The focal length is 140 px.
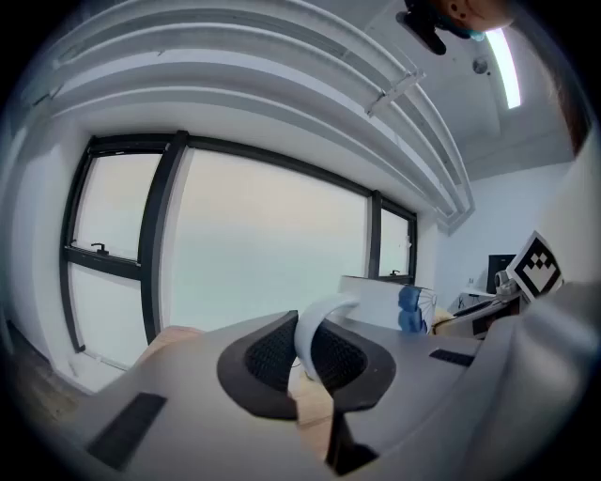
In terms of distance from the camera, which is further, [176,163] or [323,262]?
[323,262]

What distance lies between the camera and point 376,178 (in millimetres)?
1048

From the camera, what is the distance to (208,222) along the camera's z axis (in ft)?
2.558

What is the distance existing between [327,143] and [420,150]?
82.3cm

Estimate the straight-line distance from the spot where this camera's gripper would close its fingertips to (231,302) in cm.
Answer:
89.0

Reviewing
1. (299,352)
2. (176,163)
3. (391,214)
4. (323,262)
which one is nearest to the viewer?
(299,352)

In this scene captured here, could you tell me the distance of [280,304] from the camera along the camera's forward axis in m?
0.931

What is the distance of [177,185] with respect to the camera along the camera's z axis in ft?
2.272

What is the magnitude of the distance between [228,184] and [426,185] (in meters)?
1.891

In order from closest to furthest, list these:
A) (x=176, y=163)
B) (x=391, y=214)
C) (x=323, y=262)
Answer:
(x=176, y=163) < (x=323, y=262) < (x=391, y=214)

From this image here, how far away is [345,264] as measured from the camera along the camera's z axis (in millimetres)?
1162

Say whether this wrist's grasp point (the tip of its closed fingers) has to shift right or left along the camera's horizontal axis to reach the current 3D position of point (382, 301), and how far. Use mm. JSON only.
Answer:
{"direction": "right", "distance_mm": 50}

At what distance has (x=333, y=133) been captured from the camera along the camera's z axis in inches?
29.29

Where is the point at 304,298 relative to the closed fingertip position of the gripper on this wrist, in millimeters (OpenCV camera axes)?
(25, 354, 893)

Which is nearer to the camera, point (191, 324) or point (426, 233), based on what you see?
point (191, 324)

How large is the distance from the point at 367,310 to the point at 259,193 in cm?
95.3

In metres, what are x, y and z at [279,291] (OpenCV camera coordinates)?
(-0.141, 0.333, 0.932)

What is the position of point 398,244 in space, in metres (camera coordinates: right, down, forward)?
(1.162, 0.024, 1.492)

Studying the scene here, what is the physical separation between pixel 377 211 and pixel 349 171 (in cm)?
50.8

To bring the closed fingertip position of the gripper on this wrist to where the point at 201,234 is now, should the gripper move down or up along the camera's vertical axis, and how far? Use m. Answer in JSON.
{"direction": "up", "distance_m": 0.104}

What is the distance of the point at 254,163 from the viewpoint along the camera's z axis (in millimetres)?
891

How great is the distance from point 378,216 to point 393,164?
0.492m

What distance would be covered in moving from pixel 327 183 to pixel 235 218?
0.763m

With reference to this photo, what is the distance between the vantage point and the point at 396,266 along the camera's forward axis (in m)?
1.477

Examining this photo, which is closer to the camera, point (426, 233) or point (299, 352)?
point (299, 352)

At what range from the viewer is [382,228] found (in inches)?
53.73

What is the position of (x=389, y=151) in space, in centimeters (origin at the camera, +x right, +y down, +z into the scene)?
(71.5, -73.4, 92.4)
